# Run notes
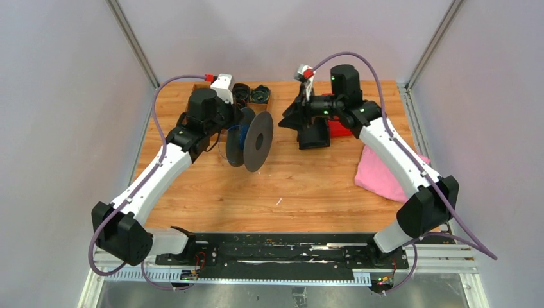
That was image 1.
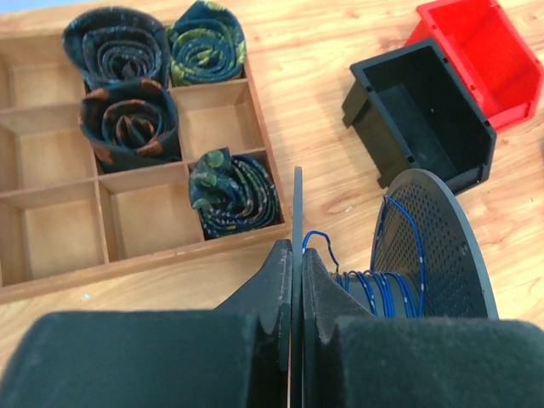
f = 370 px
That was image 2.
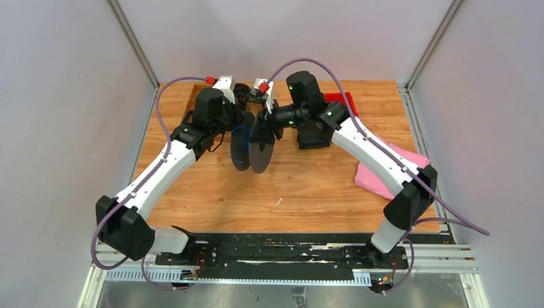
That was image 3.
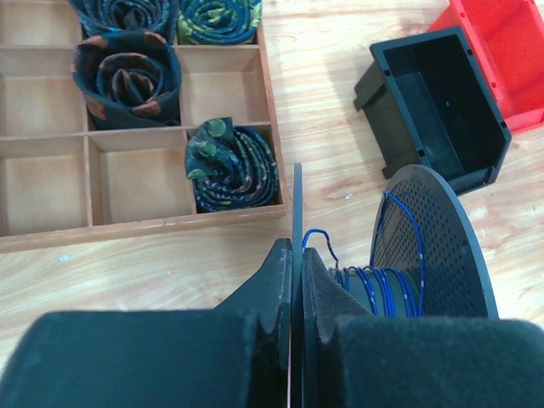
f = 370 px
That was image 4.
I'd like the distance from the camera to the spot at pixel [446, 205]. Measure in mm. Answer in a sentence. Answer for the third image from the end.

The distance between the camera and the spot at pixel [446, 205] comes out to 145 mm.

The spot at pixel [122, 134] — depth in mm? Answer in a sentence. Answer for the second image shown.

Along the camera's viewing axis, the spot at pixel [122, 134] is 376 mm out.

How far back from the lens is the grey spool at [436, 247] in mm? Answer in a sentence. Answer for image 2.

The z-distance from the camera to the grey spool at [436, 247] is 147 mm.

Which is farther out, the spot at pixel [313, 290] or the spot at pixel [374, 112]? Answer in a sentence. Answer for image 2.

Between the spot at pixel [313, 290] and the spot at pixel [374, 112], the greater distance from the camera belongs to the spot at pixel [374, 112].

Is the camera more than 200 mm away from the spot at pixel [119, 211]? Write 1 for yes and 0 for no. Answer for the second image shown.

1

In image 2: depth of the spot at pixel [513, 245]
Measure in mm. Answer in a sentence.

The spot at pixel [513, 245] has a depth from the camera of 444 mm.

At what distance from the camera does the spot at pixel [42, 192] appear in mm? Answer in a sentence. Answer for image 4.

From where the picture was taken, the spot at pixel [42, 192] is about 358 mm away.

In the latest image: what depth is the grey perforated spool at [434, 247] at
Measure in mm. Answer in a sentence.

The distance from the camera to the grey perforated spool at [434, 247] is 150 mm.

